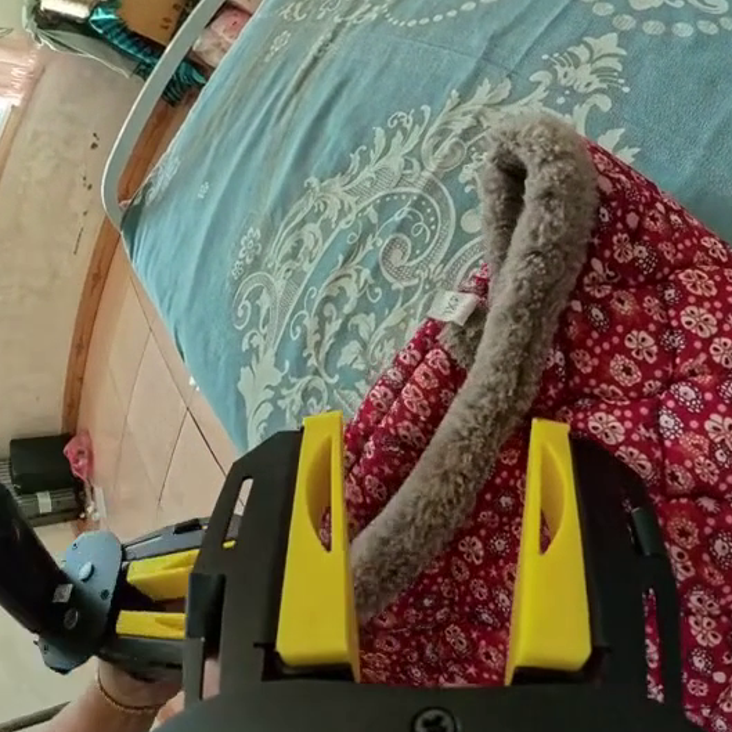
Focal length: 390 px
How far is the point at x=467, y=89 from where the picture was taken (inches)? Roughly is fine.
about 13 in

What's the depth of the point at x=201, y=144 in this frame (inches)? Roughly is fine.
about 25 in

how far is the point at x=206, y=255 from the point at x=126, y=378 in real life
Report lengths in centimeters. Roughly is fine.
about 237 cm

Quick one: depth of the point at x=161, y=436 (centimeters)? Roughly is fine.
about 202 cm

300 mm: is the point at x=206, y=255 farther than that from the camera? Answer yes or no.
yes

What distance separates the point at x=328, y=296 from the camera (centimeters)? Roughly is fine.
about 39 cm

